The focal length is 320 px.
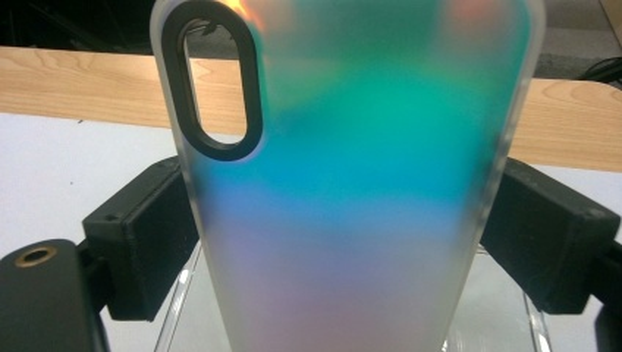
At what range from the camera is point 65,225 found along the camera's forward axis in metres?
0.191

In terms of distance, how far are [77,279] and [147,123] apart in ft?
0.761

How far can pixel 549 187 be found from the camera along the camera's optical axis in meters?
0.072

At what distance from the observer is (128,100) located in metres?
0.277

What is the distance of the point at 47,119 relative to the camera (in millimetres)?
241

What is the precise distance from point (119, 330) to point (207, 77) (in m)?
0.211

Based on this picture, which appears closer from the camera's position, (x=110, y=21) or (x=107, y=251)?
(x=107, y=251)

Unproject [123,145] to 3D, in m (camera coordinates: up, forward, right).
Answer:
(0.021, 0.221, -0.130)

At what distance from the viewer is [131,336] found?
15.4cm

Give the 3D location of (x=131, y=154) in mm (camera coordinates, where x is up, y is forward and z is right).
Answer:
(14, 216, -122)

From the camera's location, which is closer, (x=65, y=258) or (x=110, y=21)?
(x=65, y=258)

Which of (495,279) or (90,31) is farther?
(90,31)

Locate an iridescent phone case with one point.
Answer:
(352,191)

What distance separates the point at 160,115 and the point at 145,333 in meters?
0.175

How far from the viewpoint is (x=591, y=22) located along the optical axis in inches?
54.09

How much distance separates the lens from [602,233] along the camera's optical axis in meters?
0.064

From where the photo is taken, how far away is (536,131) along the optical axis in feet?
0.759

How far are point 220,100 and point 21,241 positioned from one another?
0.532 feet
